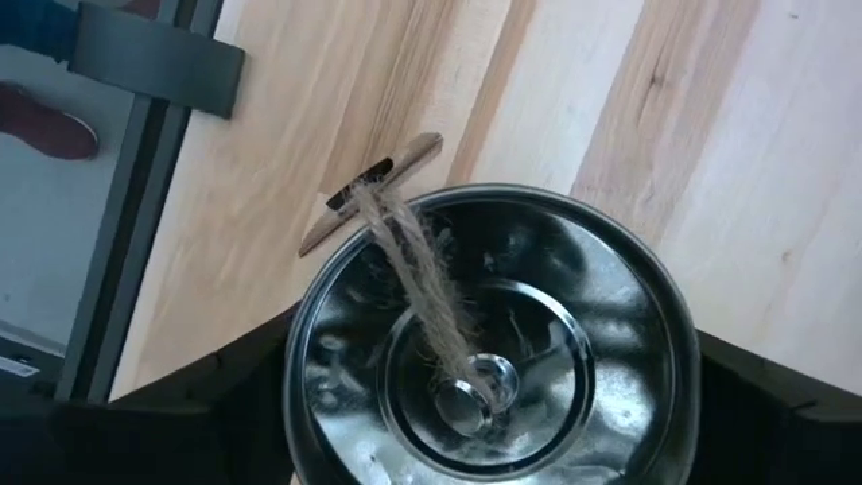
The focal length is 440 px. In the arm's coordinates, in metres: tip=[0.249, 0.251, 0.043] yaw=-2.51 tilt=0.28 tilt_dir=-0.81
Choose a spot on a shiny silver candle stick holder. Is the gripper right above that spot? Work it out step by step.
Shiny silver candle stick holder: at (492, 342)
Spot straight below the gripper: (474, 319)
Error right in the image ≈ 0.001 m
Error up in the image ≈ 0.004 m
Image right, in the arm's axes = (cos(yaw), sin(yaw)) = (cos(-2.51), sin(-2.51)) = (-0.807, -0.590)
Image up, in the arm's axes = (-sin(yaw), cos(yaw)) = (0.590, -0.807)
Move = error right · image right + error up · image up = 0.001 · (-0.807, -0.590) + 0.004 · (0.590, -0.807) = (0.002, -0.004) m
Target = tip + move = (0.249, 0.251) + (0.002, -0.004) = (0.251, 0.247) m
Length of the move = √(0.002² + (-0.004)²) = 0.004 m
Lined up (within 0.02 m)? 0.004 < 0.02, so yes
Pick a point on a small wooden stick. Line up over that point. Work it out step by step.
Small wooden stick: at (416, 154)
Spot straight below the gripper: (474, 319)
Error right in the image ≈ -0.018 m
Error up in the image ≈ 0.047 m
Image right, in the arm's axes = (cos(yaw), sin(yaw)) = (cos(-2.51), sin(-2.51)) = (-0.807, -0.590)
Image up, in the arm's axes = (-sin(yaw), cos(yaw)) = (0.590, -0.807)
Move = error right · image right + error up · image up = -0.018 · (-0.807, -0.590) + 0.047 · (0.590, -0.807) = (0.042, -0.027) m
Target = tip + move = (0.249, 0.251) + (0.042, -0.027) = (0.291, 0.224) m
Length of the move = √(0.042² + (-0.027)²) = 0.050 m
Lined up before the move (within 0.02 m)? 0.050 ≥ 0.02, so no
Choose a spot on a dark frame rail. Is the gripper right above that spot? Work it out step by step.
Dark frame rail: at (132, 216)
Spot straight below the gripper: (474, 319)
Error right in the image ≈ -0.128 m
Error up in the image ≈ 0.023 m
Image right, in the arm's axes = (cos(yaw), sin(yaw)) = (cos(-2.51), sin(-2.51)) = (-0.807, -0.590)
Image up, in the arm's axes = (-sin(yaw), cos(yaw)) = (0.590, -0.807)
Move = error right · image right + error up · image up = -0.128 · (-0.807, -0.590) + 0.023 · (0.590, -0.807) = (0.117, 0.057) m
Target = tip + move = (0.249, 0.251) + (0.117, 0.057) = (0.366, 0.308) m
Length of the move = √(0.117² + 0.057²) = 0.130 m
Lined up (within 0.02 m)? 0.130 ≥ 0.02, so no
